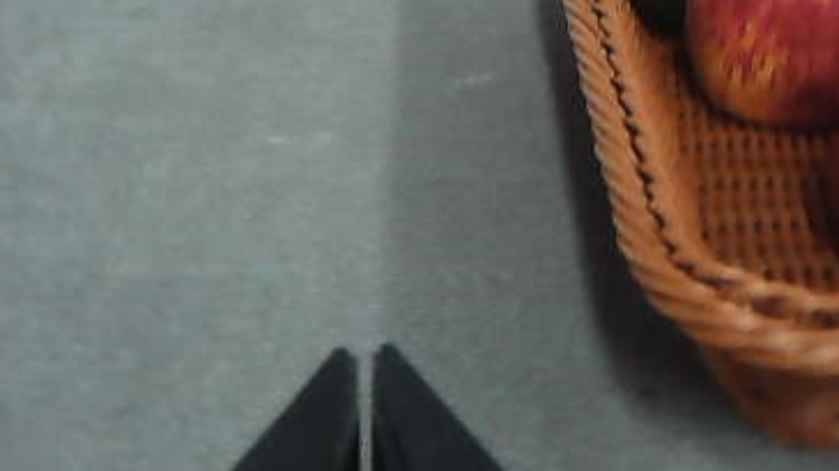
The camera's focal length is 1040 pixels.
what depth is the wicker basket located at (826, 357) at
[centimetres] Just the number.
19.9
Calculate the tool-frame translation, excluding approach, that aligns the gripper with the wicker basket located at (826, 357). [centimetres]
8.6 right / 4.0 down
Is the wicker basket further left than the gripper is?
No.
